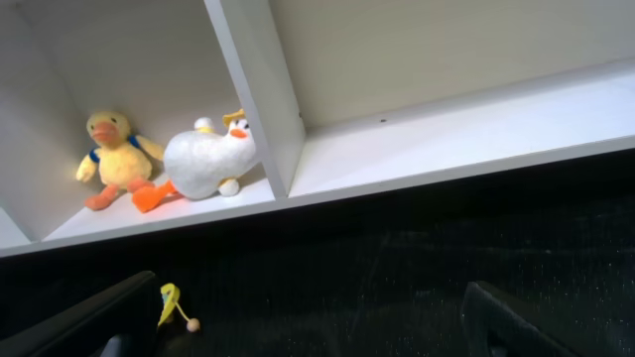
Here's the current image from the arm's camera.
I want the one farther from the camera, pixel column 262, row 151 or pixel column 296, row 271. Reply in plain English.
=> That's pixel column 296, row 271.
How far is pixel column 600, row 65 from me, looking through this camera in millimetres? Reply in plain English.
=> 413 mm.
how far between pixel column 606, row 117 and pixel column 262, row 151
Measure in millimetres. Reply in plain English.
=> Straight line: 321 mm.
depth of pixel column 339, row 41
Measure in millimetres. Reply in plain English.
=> About 425 mm.
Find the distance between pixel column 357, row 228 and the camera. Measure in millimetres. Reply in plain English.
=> The depth is 397 mm.
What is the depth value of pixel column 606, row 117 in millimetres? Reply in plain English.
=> Somewhere near 299 mm.
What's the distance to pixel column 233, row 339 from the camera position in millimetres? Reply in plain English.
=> 301 mm, roughly.
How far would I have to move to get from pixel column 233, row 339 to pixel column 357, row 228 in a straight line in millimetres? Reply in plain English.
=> That's roughly 183 mm.
